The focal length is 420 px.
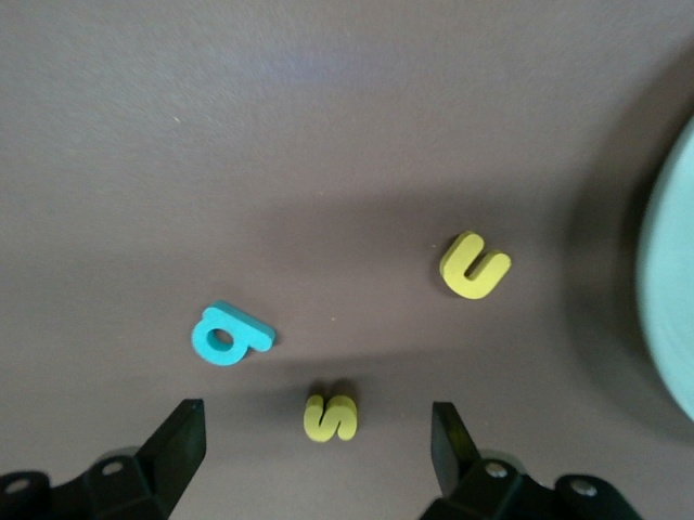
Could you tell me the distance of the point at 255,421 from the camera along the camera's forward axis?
19.8cm

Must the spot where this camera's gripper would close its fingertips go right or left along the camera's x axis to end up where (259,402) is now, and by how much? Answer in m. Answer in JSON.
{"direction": "left", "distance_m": 0.031}

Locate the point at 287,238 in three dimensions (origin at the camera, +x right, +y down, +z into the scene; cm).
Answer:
(-2.6, -1.0, 17.6)

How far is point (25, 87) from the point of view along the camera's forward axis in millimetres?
161

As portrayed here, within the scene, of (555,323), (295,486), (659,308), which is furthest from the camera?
(295,486)

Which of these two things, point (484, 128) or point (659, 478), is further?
point (659, 478)

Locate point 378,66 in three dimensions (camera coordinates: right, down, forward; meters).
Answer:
(0.011, -0.074, 0.159)

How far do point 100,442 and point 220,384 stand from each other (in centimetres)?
6.9

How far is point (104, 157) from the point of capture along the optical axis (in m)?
0.168

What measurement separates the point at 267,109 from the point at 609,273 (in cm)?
15.8

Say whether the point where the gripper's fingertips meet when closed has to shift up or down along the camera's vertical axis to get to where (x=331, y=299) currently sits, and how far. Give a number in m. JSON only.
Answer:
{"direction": "up", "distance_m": 0.043}

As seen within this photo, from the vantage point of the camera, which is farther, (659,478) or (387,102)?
(659,478)

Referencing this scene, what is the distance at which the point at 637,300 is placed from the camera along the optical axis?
0.181m

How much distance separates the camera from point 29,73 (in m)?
0.160

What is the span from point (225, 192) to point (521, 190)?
120 mm

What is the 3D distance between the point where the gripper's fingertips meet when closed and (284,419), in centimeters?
4.2

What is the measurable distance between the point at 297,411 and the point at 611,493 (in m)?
0.132

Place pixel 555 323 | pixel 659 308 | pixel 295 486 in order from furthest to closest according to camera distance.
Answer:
pixel 295 486, pixel 555 323, pixel 659 308

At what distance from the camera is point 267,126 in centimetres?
16.5

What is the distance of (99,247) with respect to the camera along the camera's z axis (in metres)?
0.177

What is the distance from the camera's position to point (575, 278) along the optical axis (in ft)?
0.586

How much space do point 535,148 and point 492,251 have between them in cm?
4.4

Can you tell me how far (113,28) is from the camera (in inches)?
6.13

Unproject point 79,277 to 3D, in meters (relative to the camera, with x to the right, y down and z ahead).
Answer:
(-0.117, 0.007, 0.180)

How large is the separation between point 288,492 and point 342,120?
178 mm

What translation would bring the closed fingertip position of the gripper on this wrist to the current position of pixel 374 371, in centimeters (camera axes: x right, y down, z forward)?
(2.2, -1.0, 2.7)
